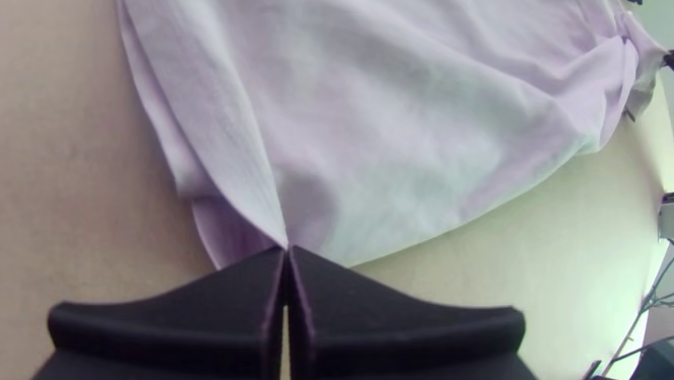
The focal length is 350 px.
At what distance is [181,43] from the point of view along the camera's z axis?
0.116 m

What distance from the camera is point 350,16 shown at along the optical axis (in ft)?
0.474

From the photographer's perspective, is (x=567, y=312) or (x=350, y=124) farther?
(x=567, y=312)

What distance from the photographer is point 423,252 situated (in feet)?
0.527

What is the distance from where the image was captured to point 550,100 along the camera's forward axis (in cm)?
18.7

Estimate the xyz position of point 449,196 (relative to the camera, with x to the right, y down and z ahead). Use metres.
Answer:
(0.055, 0.004, 0.164)

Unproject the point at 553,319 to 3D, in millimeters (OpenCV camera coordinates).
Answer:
(164, 98, 212)

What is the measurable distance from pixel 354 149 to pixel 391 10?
0.078 metres

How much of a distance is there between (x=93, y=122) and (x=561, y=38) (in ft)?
1.083

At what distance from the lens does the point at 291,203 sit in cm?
13.0

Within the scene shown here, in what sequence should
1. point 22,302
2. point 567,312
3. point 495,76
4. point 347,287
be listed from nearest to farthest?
point 347,287 < point 22,302 < point 495,76 < point 567,312

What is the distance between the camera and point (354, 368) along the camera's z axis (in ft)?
0.131

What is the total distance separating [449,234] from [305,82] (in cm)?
10.0

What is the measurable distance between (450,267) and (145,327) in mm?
155

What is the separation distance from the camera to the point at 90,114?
0.340 feet

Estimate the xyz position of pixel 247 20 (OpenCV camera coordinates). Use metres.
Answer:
(-0.036, -0.072, 0.132)

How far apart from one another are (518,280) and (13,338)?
26.1 centimetres

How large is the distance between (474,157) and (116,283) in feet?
0.555

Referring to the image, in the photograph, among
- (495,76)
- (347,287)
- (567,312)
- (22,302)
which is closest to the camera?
(347,287)

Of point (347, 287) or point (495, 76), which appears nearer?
point (347, 287)

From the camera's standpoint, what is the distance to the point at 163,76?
0.376 feet

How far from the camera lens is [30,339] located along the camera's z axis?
0.288 ft

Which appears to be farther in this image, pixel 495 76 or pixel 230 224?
pixel 495 76
